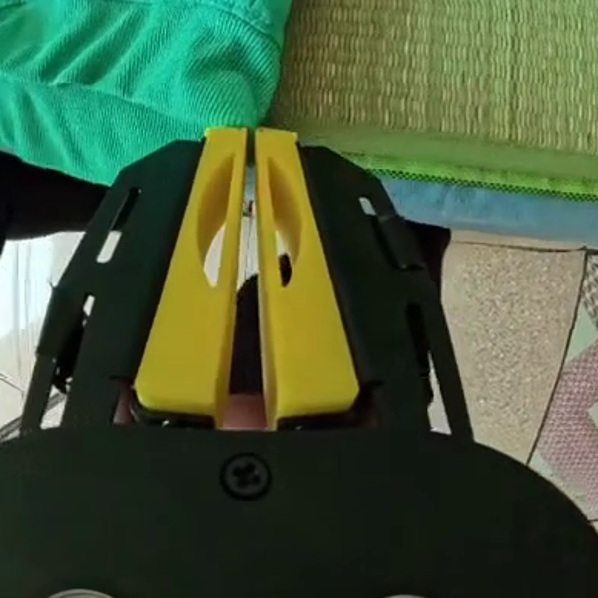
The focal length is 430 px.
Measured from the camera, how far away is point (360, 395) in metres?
0.072

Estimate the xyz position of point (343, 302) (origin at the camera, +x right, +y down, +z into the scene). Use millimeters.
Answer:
(8, 1, 80)

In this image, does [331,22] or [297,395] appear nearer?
[297,395]

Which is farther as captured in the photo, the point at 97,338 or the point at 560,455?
the point at 560,455

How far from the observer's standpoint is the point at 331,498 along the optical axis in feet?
0.181

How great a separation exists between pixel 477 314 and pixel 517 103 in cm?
63.6

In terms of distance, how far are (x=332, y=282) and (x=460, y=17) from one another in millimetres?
176

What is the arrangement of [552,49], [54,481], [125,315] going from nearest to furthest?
[54,481] < [125,315] < [552,49]

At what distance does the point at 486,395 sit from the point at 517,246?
28.4cm

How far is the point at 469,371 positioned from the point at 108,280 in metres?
0.821

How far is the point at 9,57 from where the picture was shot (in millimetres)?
190

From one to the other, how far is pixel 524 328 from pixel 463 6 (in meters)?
0.698

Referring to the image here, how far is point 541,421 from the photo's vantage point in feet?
2.615

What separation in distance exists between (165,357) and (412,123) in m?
0.171

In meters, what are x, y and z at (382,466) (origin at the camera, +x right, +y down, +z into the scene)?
(0.011, 0.023, 0.058)

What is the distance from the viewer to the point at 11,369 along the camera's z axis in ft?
3.404

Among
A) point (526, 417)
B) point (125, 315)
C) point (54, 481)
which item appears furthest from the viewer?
point (526, 417)

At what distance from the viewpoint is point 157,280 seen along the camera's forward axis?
0.077 m

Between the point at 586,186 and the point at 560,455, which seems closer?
the point at 586,186

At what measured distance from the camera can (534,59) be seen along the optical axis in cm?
17.3

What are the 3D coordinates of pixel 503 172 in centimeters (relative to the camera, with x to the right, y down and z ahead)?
(10.0, -5.4, 19.2)

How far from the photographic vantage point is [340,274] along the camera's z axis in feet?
0.272

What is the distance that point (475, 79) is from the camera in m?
0.182
